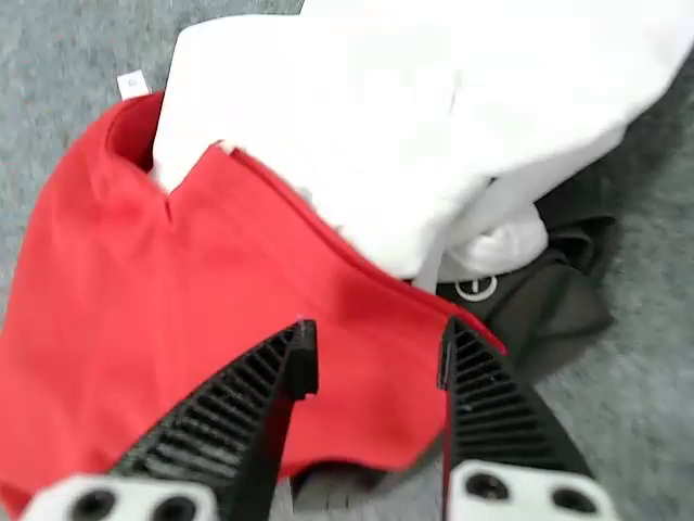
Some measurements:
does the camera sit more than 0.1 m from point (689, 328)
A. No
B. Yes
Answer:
B
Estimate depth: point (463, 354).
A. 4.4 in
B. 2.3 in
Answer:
A
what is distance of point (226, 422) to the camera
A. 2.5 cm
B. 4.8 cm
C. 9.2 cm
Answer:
C
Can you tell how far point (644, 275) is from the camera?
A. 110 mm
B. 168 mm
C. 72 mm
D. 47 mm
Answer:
B
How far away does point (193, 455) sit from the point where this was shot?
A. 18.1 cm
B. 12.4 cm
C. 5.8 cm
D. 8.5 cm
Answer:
D
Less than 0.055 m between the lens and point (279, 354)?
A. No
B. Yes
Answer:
A
